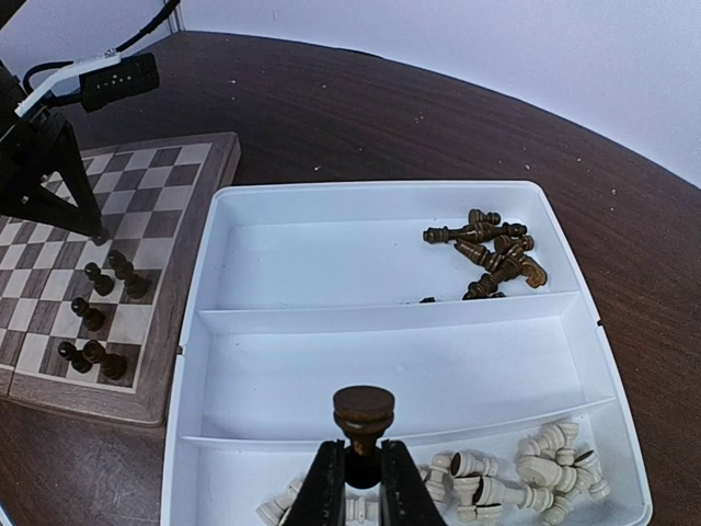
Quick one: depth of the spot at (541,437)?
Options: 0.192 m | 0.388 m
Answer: 0.192 m
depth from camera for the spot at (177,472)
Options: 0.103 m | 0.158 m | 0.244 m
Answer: 0.158 m
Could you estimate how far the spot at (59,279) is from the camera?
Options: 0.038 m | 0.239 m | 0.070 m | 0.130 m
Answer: 0.239 m
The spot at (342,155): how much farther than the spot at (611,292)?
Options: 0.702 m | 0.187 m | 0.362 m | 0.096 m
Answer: 0.096 m
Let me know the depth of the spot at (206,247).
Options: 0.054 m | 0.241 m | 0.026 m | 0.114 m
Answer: 0.241 m
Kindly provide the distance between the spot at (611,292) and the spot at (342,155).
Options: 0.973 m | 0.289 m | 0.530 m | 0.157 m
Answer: 0.289 m
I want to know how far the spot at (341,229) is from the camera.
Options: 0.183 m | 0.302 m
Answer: 0.302 m
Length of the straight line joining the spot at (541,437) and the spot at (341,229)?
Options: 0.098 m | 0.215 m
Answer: 0.215 m
